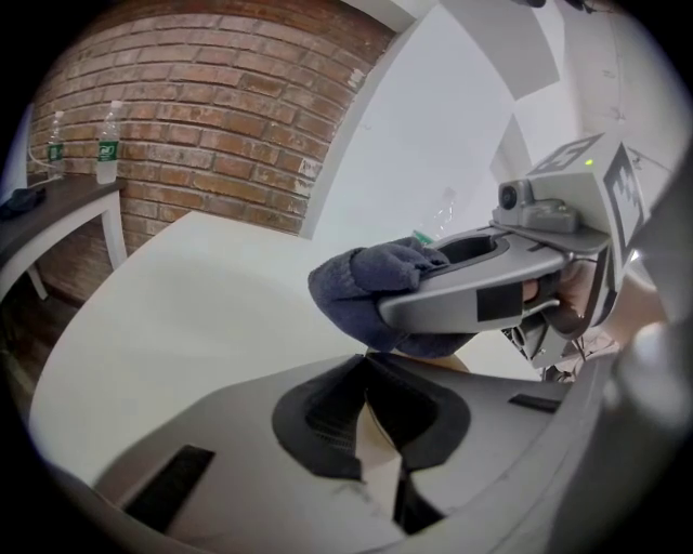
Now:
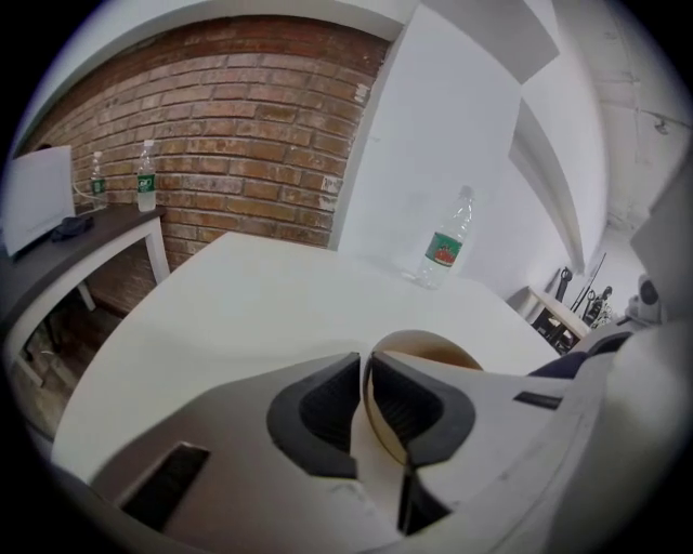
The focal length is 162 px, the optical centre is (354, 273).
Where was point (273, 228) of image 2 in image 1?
[241, 210]
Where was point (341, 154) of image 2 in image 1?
[324, 137]
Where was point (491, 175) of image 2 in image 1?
[470, 181]
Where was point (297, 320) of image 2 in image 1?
[271, 318]
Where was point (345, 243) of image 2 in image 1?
[321, 232]
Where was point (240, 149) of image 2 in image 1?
[216, 120]
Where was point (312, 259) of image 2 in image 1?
[285, 247]
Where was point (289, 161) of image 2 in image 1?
[267, 138]
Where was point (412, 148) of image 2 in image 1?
[400, 143]
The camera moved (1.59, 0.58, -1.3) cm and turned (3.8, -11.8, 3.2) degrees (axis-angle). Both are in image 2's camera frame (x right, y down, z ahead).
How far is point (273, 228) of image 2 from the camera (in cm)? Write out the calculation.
In image 1: (241, 210)
Lens distortion: too large to triangulate
Estimated depth ~ 46.6 cm
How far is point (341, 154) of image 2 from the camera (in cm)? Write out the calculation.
In image 1: (324, 137)
Lens distortion: too large to triangulate
Estimated depth ~ 40.1 cm
